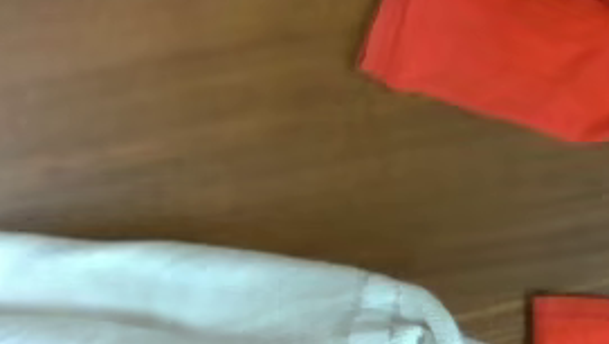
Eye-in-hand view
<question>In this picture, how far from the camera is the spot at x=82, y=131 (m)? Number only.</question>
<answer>0.421</answer>
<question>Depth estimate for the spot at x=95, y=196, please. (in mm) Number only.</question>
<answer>417</answer>
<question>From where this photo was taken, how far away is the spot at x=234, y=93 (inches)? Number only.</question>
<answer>16.4</answer>
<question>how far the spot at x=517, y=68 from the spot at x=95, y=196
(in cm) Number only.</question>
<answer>24.0</answer>
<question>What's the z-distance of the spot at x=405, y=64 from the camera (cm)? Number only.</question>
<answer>40.7</answer>
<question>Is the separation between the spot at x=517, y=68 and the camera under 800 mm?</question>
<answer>yes</answer>
